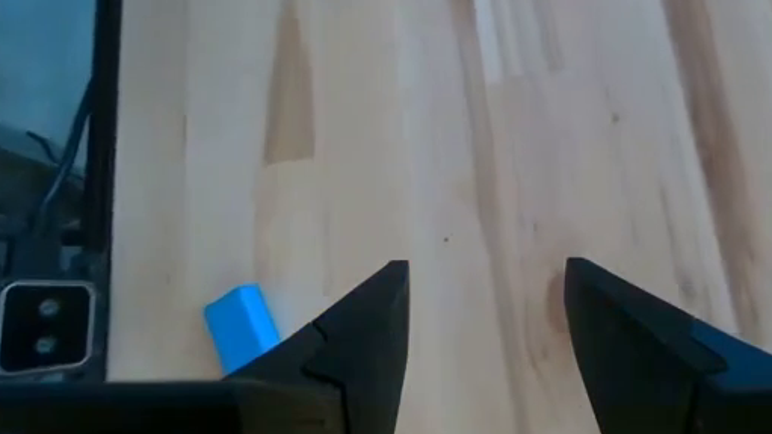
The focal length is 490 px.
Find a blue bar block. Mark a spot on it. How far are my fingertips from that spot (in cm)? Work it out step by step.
Where the fingertips would meet: at (494, 278), depth ≈ 10.9 cm
Blue bar block: at (240, 321), depth ≈ 23.6 cm
Forward = object depth − fingertip depth = 23.6 − 10.9 = 12.7 cm
Right of the fingertips ≈ -11.0 cm
Down from the fingertips ≈ 4.2 cm
Distance = √(forward² + right² + down²) = √(12.7² + (-11.0)² + 4.2²) = 17.3 cm
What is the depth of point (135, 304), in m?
0.27
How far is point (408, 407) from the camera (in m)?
0.22
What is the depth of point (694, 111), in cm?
21.7
